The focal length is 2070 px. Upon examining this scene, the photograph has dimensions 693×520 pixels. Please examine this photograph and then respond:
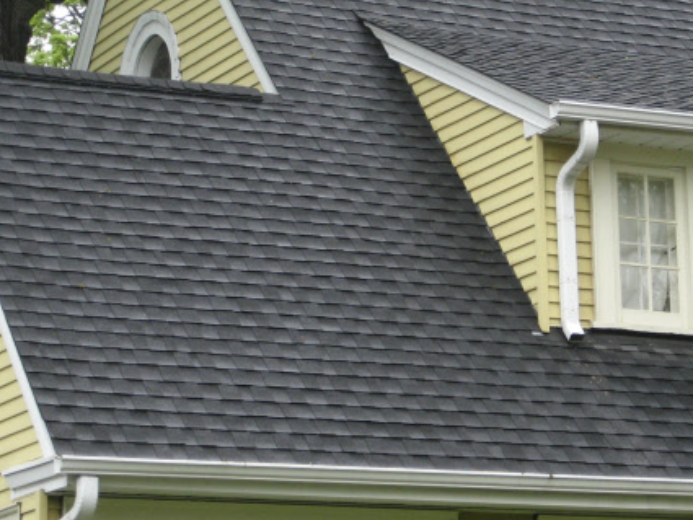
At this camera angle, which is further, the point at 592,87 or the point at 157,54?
the point at 157,54

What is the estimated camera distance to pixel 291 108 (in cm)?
1553

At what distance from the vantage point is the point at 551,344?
559 inches

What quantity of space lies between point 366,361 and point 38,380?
7.50 ft

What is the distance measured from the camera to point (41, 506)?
471 inches

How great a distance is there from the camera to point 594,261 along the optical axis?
572 inches

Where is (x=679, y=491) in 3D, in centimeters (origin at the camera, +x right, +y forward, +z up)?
(210, 1307, -147)

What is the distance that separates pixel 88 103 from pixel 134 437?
143 inches

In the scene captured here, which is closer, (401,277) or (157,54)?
(401,277)

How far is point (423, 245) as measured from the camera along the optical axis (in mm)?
14681

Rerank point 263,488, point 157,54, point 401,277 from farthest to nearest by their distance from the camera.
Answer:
point 157,54 > point 401,277 > point 263,488

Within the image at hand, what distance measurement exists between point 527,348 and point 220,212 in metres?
2.29

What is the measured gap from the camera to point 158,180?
47.0ft

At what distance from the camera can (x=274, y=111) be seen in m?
15.4

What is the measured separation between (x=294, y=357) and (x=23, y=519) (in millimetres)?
2007

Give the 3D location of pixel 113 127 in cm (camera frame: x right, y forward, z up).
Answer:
(-164, 1464, 93)

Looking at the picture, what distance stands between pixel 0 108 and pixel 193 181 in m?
1.42

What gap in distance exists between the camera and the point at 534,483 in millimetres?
12688

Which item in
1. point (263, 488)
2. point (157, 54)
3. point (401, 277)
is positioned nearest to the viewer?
point (263, 488)

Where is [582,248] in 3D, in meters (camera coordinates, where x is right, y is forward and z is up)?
(1.66, 14.52, 0.08)

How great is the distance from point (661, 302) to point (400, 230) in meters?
1.94

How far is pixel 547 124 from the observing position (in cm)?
1428

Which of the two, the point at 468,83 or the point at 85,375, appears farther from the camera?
the point at 468,83
